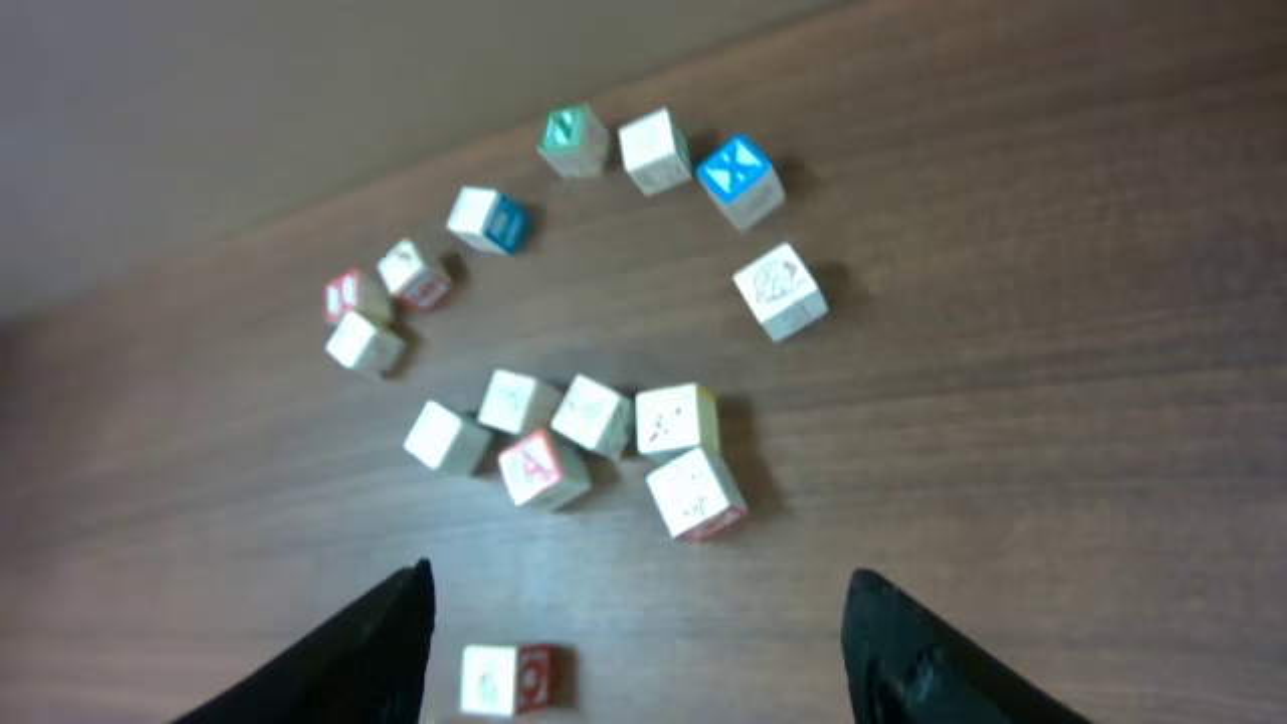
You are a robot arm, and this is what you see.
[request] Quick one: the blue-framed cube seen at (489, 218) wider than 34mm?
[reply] Yep.
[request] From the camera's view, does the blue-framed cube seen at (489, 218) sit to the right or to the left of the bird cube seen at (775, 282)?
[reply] left
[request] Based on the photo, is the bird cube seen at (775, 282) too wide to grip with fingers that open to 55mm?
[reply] Nope.
